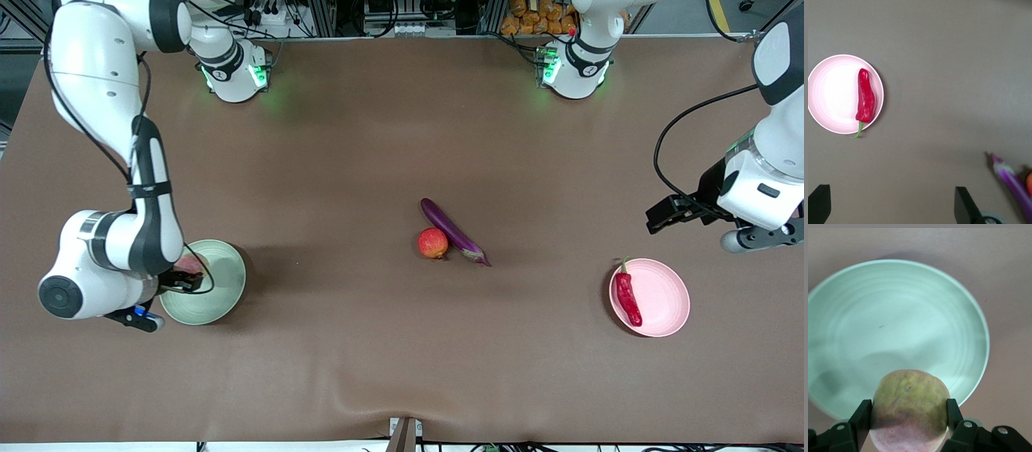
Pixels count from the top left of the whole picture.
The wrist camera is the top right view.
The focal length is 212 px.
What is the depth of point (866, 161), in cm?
57.0
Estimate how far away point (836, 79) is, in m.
0.547
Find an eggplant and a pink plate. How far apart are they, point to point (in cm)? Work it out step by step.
Eggplant: pixel (1016, 185), depth: about 53.3 cm
Pink plate: pixel (834, 95), depth: about 55.1 cm
Offset across the image: about 52.3 cm
Depth offset = 55.1 - 53.3 = 1.8 cm
Total distance = sqrt(offset across the image^2 + depth offset^2) = sqrt(52.3^2 + 1.8^2) = 52.3 cm
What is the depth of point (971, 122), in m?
0.557
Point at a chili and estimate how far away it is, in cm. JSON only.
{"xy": [864, 97], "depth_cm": 51.2}
